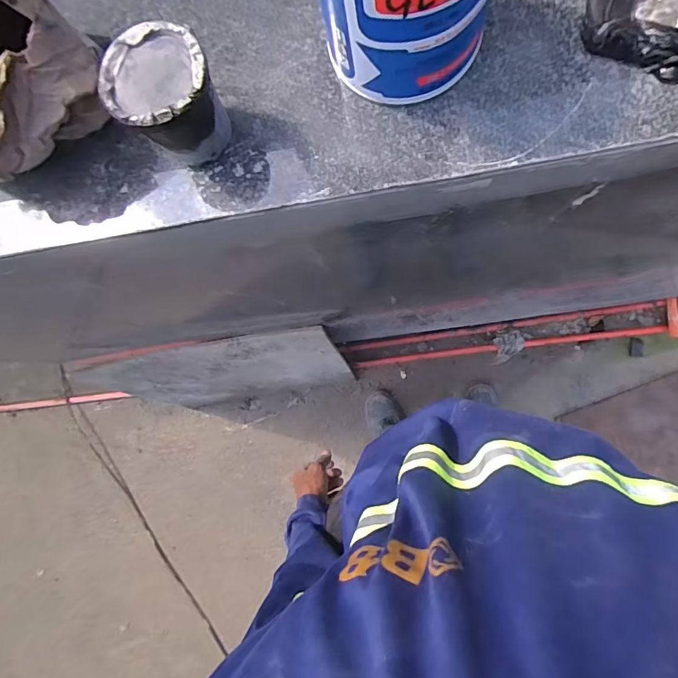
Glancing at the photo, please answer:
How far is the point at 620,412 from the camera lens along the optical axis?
4.350ft

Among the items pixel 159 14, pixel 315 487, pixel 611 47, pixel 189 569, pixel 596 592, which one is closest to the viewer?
pixel 596 592

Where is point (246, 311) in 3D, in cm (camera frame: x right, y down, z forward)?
(-31.7, -9.3, 156.2)

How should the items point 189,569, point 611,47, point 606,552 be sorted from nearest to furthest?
point 606,552 → point 611,47 → point 189,569

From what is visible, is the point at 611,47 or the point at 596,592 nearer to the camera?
the point at 596,592

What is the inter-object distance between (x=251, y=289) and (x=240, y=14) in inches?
48.83

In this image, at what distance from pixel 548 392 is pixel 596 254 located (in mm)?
437

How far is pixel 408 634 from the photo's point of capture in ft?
0.71

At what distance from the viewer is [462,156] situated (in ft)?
1.00

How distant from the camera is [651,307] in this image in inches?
53.57

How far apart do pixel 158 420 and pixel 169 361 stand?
610 millimetres

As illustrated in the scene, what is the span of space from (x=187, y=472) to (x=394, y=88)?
1.49m

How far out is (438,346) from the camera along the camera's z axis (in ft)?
4.80

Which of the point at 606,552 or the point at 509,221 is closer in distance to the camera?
the point at 606,552

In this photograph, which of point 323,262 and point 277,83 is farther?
point 323,262

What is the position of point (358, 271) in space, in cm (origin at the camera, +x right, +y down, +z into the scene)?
(6.0, -21.6, 146.5)

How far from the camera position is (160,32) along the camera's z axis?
0.884 ft

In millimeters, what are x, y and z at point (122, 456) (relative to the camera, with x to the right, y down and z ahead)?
(-745, 406, 1558)

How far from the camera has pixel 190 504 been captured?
4.937ft

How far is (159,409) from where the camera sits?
1558mm

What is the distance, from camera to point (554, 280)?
4.634 feet

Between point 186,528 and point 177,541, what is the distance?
5.7 centimetres

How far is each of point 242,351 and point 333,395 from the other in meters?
0.53
